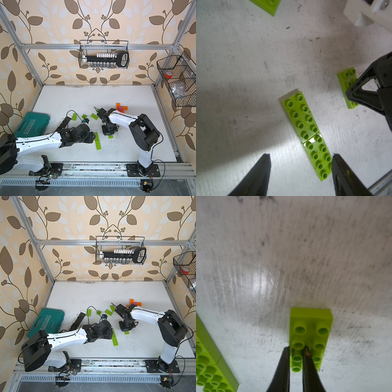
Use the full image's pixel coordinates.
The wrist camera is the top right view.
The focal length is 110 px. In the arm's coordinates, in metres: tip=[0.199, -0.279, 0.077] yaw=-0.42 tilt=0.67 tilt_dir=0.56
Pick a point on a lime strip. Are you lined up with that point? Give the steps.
Lime strip: pixel (306, 132)
Spot straight below the gripper: (283, 139)
Error right in the image ~ 0.031 m
Error up in the image ~ 0.009 m
Image right, in the arm's axes = (cos(yaw), sin(yaw)) = (cos(-0.42), sin(-0.42)) = (0.913, -0.408)
Image up, in the arm's axes = (-sin(yaw), cos(yaw)) = (0.408, 0.913)
Move = error right * image right + error up * image up = 0.031 * (0.913, -0.408) + 0.009 * (0.408, 0.913) = (0.032, -0.004) m
Goal = tip + move = (0.199, -0.279) + (0.032, -0.004) = (0.231, -0.283) m
Length of the move = sqrt(0.032**2 + (-0.004)**2) = 0.032 m
Lined up (within 0.02 m)? 0.032 >= 0.02, so no
